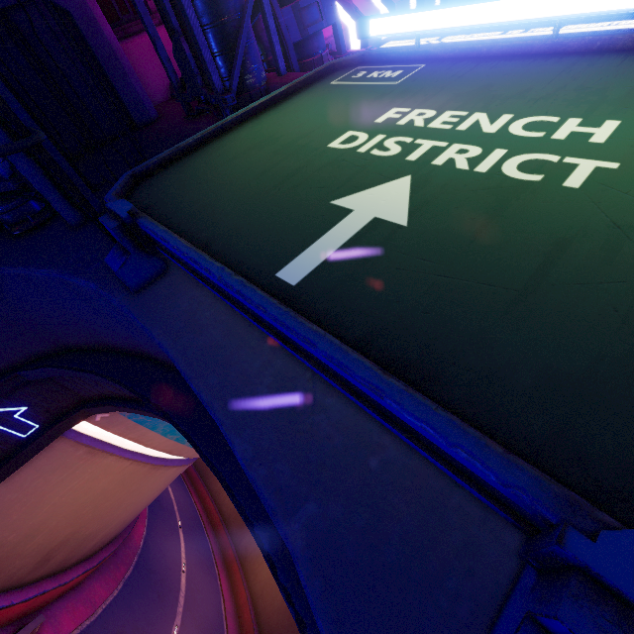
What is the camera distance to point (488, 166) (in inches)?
116

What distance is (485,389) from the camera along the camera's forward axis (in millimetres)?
1646

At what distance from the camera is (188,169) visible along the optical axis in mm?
4684

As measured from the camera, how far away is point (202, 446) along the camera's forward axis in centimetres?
533

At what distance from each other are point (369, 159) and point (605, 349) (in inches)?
113

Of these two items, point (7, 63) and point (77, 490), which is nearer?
point (7, 63)

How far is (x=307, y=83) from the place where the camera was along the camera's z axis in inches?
241

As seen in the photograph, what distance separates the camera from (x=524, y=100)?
3.63 metres

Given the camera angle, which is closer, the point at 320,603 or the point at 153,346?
the point at 320,603

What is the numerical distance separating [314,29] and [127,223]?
341 inches

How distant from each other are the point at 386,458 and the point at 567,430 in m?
1.07

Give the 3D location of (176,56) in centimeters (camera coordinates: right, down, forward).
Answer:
(-340, -631, 769)

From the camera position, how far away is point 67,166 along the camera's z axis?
5.52 metres

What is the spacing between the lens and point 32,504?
425 inches

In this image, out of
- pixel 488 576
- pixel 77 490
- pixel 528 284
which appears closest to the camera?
pixel 488 576

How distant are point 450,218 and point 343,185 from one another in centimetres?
124

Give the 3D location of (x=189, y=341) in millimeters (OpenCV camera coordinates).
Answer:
(-1334, 254, 3322)

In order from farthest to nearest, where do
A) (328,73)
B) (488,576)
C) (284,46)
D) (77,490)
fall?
(77,490) → (284,46) → (328,73) → (488,576)

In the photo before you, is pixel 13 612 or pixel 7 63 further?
pixel 13 612

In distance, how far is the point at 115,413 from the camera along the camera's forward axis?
10602 mm

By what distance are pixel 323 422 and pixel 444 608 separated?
47.9 inches

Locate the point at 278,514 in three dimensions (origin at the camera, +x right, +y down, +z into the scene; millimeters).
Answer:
(-251, 1303, 2090)

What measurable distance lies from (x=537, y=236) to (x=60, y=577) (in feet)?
73.2
